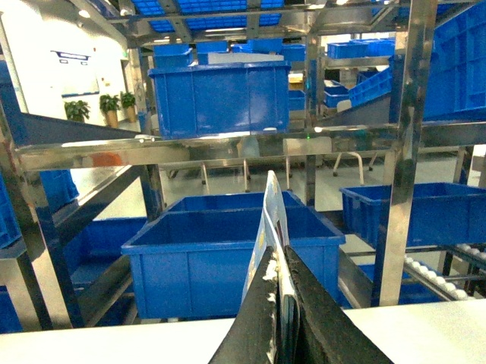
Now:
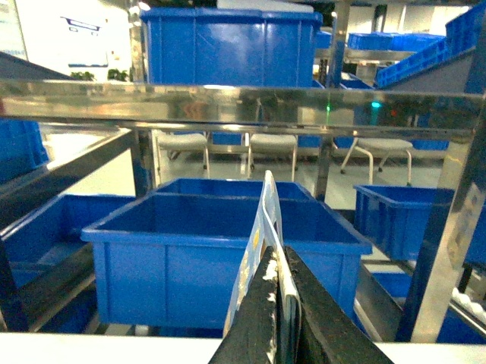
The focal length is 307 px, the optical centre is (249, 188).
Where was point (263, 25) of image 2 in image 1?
[246, 73]
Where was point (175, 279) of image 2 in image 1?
[196, 278]
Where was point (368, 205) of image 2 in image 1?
[352, 205]
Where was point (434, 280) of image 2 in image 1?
[388, 257]
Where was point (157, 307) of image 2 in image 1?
[184, 301]
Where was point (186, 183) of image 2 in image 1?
[191, 201]
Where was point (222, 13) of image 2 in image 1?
[213, 67]
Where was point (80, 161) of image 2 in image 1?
[104, 192]
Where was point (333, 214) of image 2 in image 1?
[318, 215]
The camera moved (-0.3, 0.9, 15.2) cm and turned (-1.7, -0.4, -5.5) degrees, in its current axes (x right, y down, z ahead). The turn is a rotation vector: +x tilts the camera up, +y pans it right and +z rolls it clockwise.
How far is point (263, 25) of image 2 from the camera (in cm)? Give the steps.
Same point in image 1: (246, 73)
Lens distortion: small
Corrected for the turn = (246, 73) rotated by (1.7, 0.4, 5.5) degrees = (260, 63)
Disparity in y = 63 - 25 = 38 px
Pixels from centre = 63 - 188 = -125 px
Depth = (focal length · move down - pixels from centre · move ahead) / disparity = (307 · 0.9 - (-125) · 15.2) / 38 = (276.3 - (-1900)) / 38 = 2176.3 / 38 = 57.3 cm
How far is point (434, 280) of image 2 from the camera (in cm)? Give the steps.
Same point in image 1: (388, 257)
Lens distortion: small
Corrected for the turn = (388, 257) rotated by (1.7, 0.4, 5.5) degrees = (383, 261)
Disparity in x = 383 - 434 = -51 px
Pixels from centre = 383 - 249 = 134 px
Depth = (focal length · move right - pixels from centre · move ahead) / disparity = (307 · (-0.3) - 134 · 15.2) / (-51) = (-92.1 - 2036.8) / (-51) = -2128.9 / (-51) = 41.7 cm
